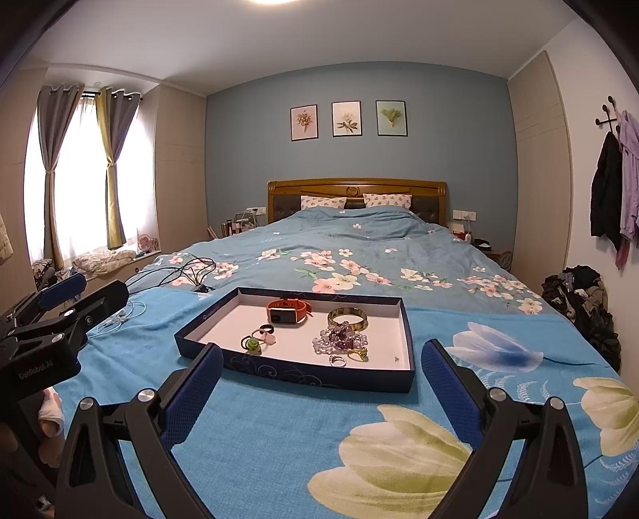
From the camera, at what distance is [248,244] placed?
1.337 meters

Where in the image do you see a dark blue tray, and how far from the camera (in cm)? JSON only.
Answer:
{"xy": [280, 373], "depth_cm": 25.0}

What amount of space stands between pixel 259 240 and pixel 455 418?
4.719 feet

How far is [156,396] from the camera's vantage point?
6.1 cm

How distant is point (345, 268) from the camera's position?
815mm

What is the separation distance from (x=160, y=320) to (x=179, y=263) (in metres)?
0.799

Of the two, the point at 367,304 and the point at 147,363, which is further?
the point at 367,304

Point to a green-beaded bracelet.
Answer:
(252, 343)

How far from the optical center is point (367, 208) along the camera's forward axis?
6.579ft

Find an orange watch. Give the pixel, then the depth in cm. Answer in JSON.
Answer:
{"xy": [288, 312], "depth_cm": 36.7}

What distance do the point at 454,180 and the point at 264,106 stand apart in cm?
217.3

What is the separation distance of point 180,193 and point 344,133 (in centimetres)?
189.0

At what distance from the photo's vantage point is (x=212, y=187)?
2703 millimetres

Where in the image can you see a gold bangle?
(346,317)

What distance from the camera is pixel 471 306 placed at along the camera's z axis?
57.6cm

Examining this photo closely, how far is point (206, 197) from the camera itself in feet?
9.069

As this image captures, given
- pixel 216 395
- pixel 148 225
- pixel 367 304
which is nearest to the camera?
pixel 216 395

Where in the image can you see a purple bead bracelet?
[340, 337]

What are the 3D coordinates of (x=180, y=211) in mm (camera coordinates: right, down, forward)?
(-1584, -739, 2381)

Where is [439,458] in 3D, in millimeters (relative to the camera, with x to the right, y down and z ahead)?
(97, 150, 142)

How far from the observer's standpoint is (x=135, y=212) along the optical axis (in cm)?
205.8

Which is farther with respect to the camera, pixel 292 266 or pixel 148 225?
pixel 148 225
